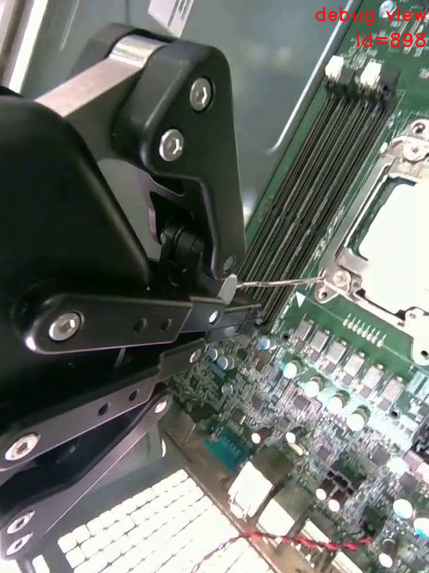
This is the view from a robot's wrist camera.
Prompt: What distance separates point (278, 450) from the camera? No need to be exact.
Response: 0.20 m.

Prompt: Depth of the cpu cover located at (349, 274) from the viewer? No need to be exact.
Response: 0.18 m.

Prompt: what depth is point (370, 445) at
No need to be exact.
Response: 0.18 m.

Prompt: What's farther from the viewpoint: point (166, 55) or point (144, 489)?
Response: Point (144, 489).

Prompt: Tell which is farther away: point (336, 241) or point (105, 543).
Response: Point (336, 241).

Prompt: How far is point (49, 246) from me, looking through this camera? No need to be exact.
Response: 0.06 m.

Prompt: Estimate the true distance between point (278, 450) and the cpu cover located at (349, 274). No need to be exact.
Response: 0.11 m.

